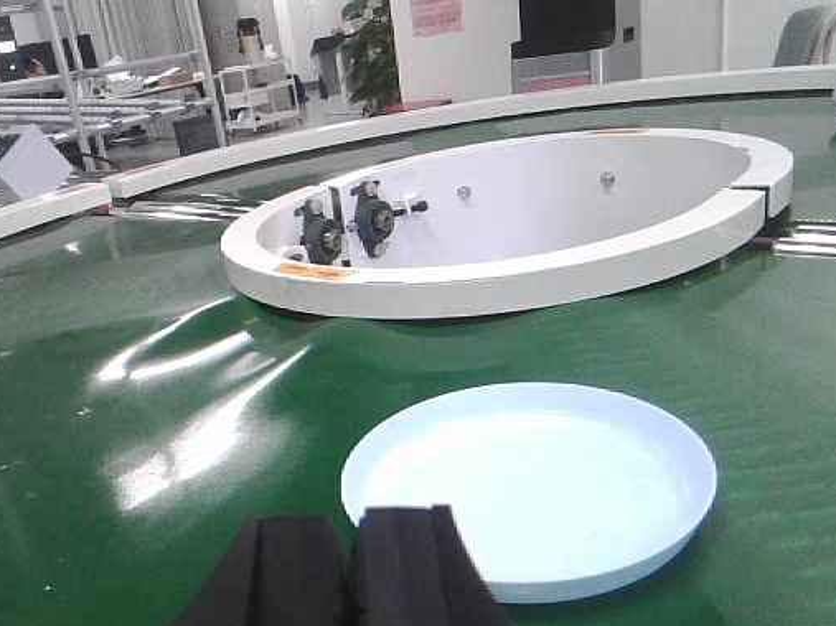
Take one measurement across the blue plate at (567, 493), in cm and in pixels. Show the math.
Real span: about 17.9 cm
Edges: (342, 493), (716, 493)
Span in the image = 716 - 342 = 374 px
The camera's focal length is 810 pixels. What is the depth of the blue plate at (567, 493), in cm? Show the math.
Depth = focal length * real span / span in the image = 810 * 17.9 / 374 = 38.8 cm
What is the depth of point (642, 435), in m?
0.443
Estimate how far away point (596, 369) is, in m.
0.541
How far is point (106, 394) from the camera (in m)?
0.640
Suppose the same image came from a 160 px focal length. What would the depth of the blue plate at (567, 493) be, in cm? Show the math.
Depth = focal length * real span / span in the image = 160 * 17.9 / 374 = 7.7 cm
